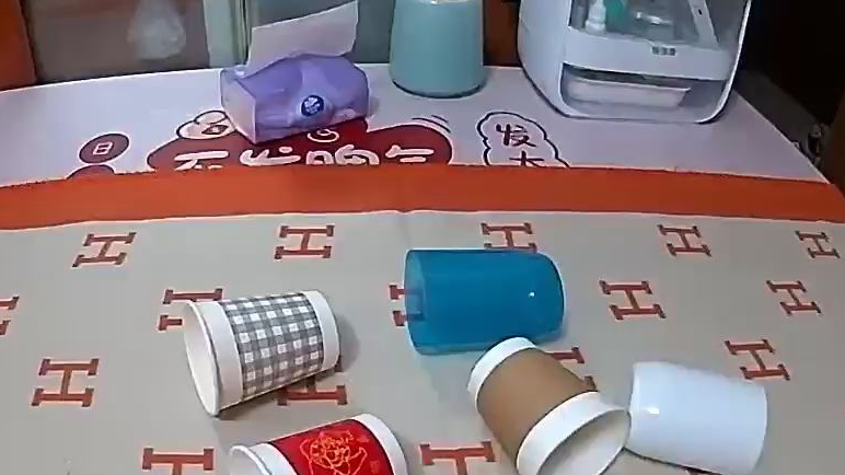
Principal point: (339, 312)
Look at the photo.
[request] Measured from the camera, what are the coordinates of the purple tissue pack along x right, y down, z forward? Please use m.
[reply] -0.045, -0.232, 0.662
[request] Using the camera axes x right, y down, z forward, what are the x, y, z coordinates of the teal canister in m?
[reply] 0.109, -0.320, 0.700
